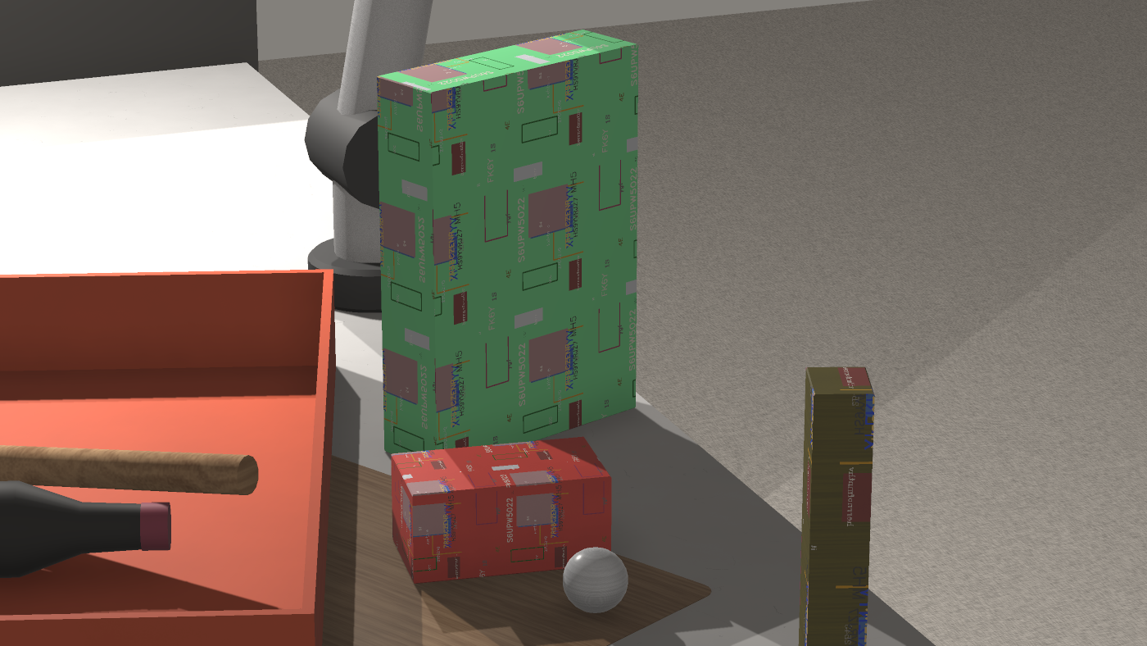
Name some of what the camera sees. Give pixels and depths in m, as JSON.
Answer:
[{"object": "box", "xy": [498, 508], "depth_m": 1.993}]

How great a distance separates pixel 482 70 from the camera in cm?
213.2

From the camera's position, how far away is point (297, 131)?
2953 millimetres

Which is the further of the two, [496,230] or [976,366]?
[976,366]

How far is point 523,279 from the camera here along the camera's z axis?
7.146 ft

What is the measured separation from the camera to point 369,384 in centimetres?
233.0

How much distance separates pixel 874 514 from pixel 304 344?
85.92 inches

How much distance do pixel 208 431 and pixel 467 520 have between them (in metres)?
0.31

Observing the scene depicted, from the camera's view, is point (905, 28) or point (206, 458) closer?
point (206, 458)

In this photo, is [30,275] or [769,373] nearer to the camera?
[30,275]

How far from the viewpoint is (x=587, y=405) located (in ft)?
7.38

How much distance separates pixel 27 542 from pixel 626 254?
1.621 feet

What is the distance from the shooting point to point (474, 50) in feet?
22.34

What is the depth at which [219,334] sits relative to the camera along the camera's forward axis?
2.35 meters

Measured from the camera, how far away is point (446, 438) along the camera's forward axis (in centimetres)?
216.6

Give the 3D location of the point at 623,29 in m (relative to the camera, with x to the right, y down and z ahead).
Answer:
(0.109, -0.636, 6.976)

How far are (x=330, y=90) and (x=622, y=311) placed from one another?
14.150ft

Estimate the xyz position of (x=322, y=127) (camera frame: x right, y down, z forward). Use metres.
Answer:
(-0.193, -0.150, 2.473)
